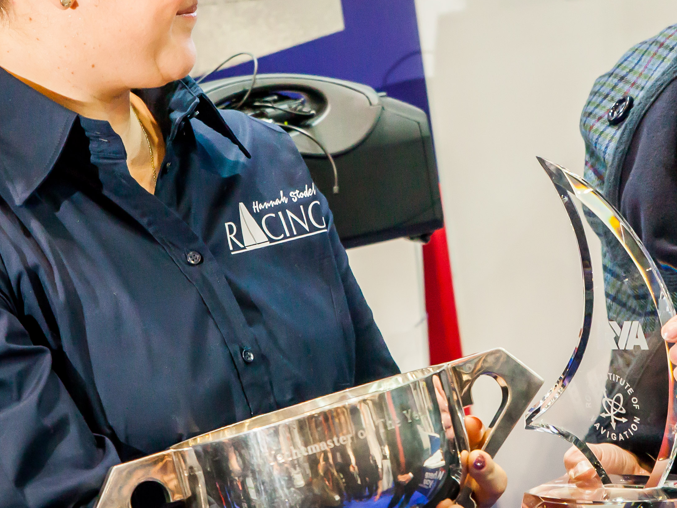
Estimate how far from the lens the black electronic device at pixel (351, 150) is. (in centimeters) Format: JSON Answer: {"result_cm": 136.4}
